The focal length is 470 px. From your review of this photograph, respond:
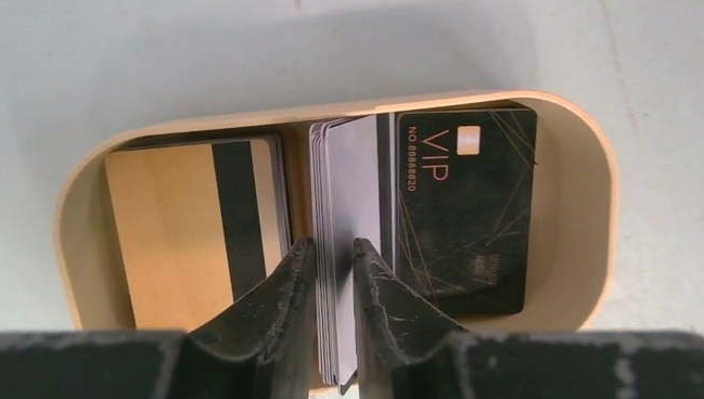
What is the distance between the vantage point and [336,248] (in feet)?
0.500

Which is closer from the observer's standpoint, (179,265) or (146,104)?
(179,265)

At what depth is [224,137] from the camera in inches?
6.60

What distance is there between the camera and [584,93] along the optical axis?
0.647ft

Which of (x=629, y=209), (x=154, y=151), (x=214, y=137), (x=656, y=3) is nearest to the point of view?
(x=154, y=151)

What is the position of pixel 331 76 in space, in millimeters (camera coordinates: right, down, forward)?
(-8, -49, 184)

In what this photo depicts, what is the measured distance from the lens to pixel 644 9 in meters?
0.191

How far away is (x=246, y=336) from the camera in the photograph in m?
0.073

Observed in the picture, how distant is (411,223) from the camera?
0.186m

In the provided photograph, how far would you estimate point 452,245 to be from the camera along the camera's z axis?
0.192 metres

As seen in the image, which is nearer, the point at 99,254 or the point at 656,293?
the point at 99,254

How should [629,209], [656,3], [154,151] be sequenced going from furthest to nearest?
[629,209] > [656,3] > [154,151]

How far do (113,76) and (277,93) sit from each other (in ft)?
0.207

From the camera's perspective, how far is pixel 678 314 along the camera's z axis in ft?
0.756

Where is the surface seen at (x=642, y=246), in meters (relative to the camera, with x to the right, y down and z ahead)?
(0.134, 0.022, 0.219)

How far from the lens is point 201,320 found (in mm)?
156

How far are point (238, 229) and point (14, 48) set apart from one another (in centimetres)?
11.2

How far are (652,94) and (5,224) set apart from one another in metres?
0.276

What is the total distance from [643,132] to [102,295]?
228 mm

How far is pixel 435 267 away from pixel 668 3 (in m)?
0.144

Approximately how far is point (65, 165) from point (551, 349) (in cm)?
19.8

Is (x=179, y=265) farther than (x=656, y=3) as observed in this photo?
No

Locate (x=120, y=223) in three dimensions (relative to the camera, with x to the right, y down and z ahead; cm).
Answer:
(-7.4, 0.8, 14.7)
